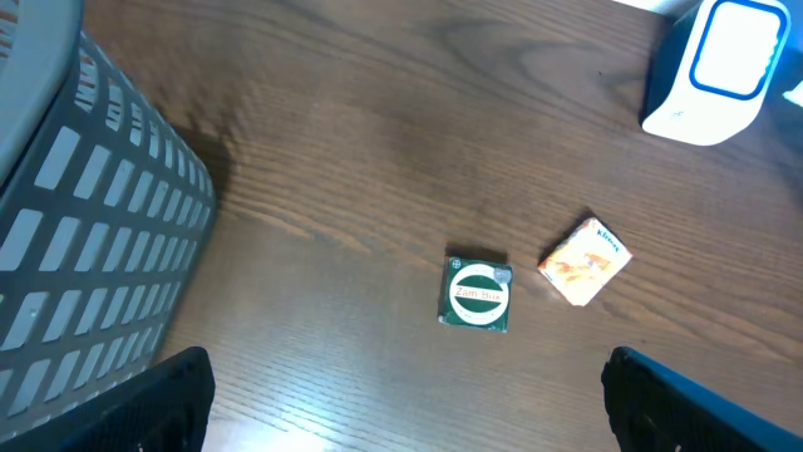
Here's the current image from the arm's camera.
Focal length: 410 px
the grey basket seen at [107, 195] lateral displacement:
left by 0.151 m
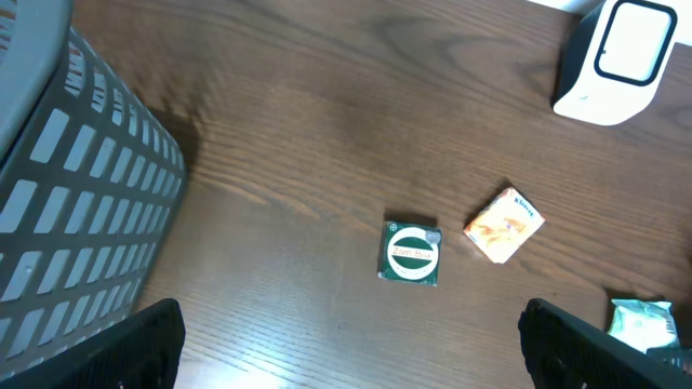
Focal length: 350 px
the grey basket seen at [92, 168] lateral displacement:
left by 0.151 m
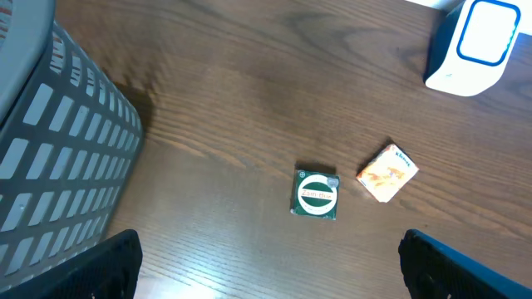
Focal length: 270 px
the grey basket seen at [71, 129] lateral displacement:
left by 0.151 m
